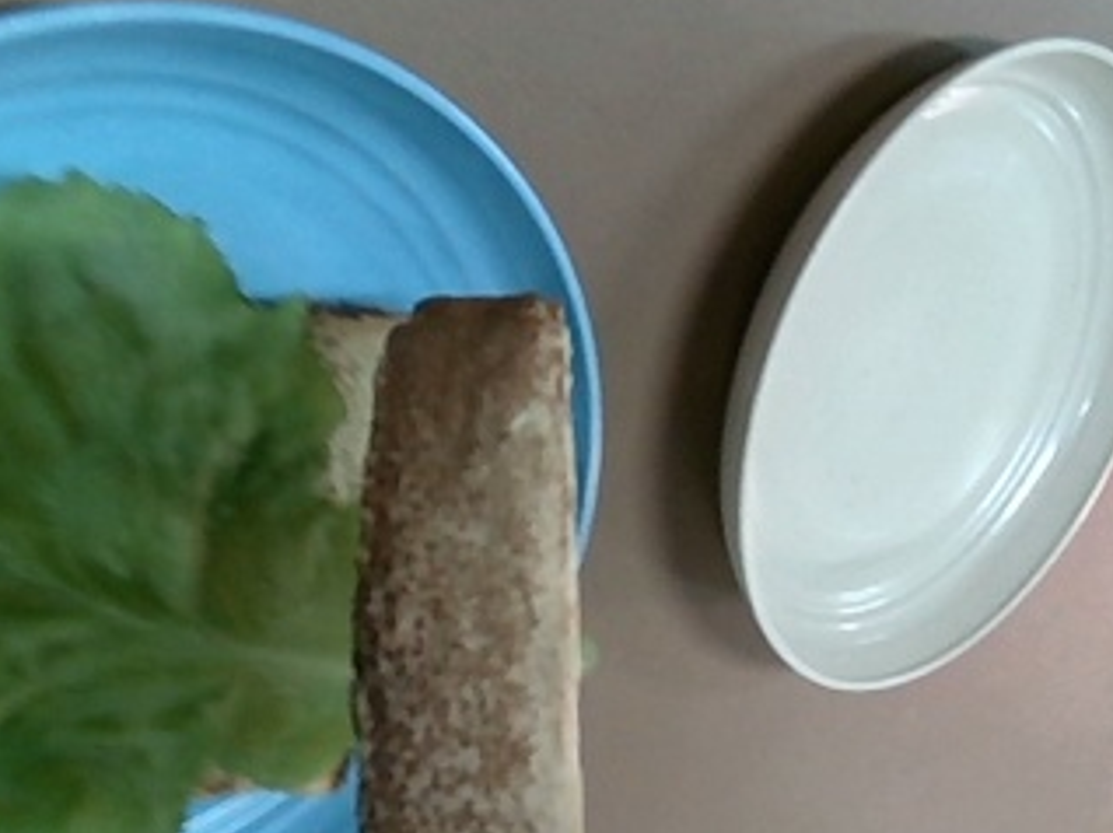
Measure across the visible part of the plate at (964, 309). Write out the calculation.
True size: about 19.8 cm
Edge pixels: (817, 681), (1073, 41)
Size in pixels = sqrt((1073 - 817)^2 + (681 - 41)^2) = 689 px
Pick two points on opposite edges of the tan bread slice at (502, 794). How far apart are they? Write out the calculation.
True size: about 1.9 cm
Edge pixels: (363, 796), (580, 793)
Size in pixels = sqrt((580 - 363)^2 + (796 - 793)^2) = 217 px
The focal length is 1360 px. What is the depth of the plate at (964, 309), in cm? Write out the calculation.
Depth = focal length * true size / size in pixels = 1360 * 19.8 / 689 = 39.1 cm
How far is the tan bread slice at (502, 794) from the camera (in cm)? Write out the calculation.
Depth = focal length * true size / size in pixels = 1360 * 1.9 / 217 = 11.9 cm
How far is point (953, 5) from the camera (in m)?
0.370
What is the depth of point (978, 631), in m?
0.457
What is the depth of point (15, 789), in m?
0.236
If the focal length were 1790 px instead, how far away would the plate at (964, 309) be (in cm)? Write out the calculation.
Depth = focal length * true size / size in pixels = 1790 * 19.8 / 689 = 51.4 cm
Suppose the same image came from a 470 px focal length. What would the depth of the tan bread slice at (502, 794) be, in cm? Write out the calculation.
Depth = focal length * true size / size in pixels = 470 * 1.9 / 217 = 4.1 cm
